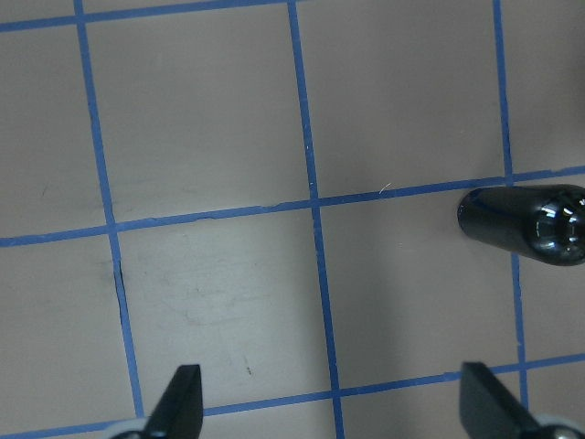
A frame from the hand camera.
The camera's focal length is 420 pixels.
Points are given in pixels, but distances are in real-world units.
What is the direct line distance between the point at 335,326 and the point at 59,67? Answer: The distance of the point at 335,326 from the point at 59,67 is about 17.4 inches.
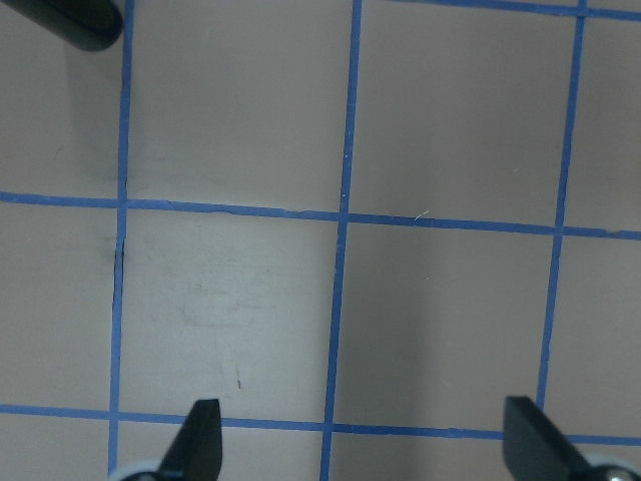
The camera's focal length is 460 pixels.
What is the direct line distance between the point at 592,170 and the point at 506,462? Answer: The distance of the point at 592,170 from the point at 506,462 is about 18.3 inches.
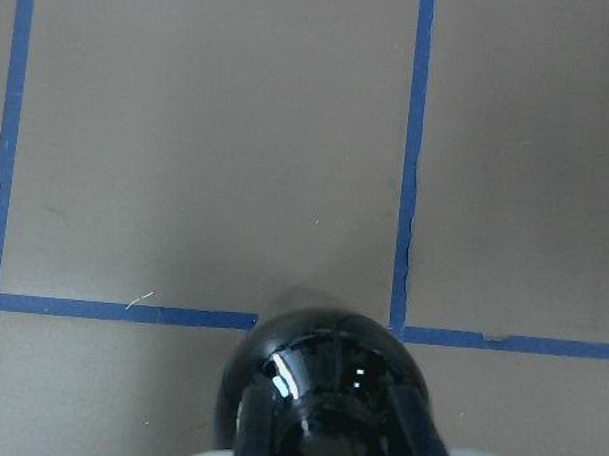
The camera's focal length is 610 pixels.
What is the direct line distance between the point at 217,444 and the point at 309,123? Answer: The distance of the point at 217,444 from the point at 309,123 is about 8.5 inches.
